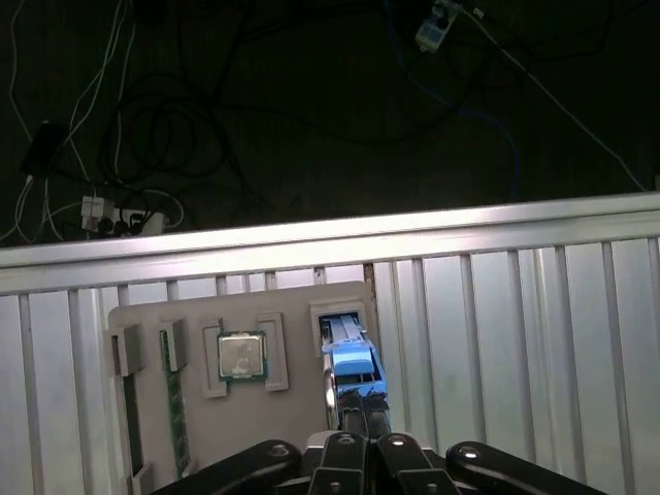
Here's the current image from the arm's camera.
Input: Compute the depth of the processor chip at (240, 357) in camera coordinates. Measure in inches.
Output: around 12.0 inches
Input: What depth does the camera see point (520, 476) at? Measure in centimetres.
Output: around 9.9 centimetres
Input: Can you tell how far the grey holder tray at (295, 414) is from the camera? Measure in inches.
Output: around 12.5 inches
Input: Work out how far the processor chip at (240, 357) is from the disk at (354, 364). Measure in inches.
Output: around 6.4 inches
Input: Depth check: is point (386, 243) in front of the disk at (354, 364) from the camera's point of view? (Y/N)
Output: N
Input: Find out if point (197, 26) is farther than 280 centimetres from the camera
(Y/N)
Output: N
